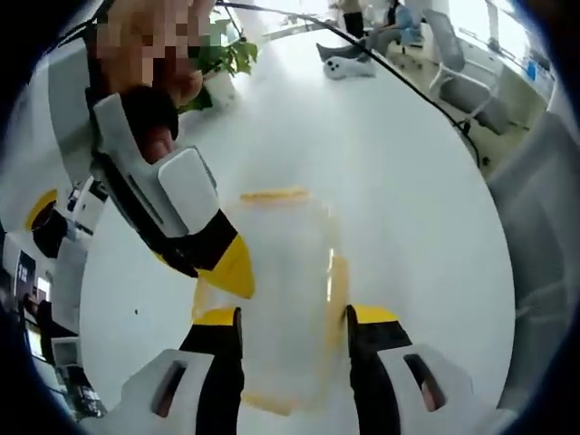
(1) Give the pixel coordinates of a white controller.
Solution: (x=349, y=66)
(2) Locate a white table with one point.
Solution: (x=390, y=181)
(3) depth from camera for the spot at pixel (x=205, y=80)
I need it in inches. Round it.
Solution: From the viewpoint of this photo, the spot at pixel (x=205, y=80) is 14 in away.
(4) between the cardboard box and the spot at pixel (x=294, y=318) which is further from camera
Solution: There isn't a cardboard box in this view.
